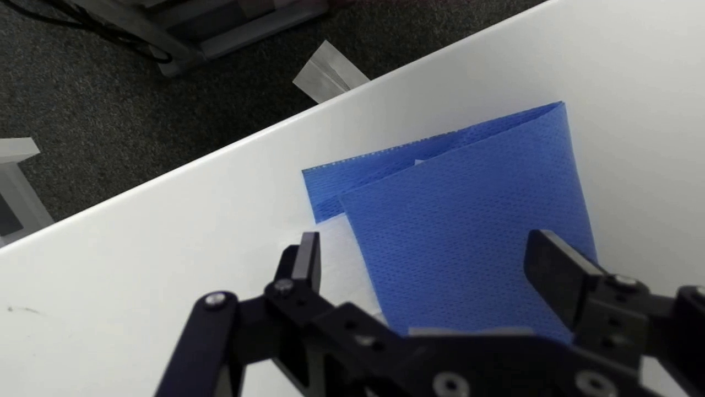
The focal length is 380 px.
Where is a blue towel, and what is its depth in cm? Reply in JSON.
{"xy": [444, 214], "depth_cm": 24.4}
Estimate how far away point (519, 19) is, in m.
0.259
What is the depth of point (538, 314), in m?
0.257
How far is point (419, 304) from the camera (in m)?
0.256
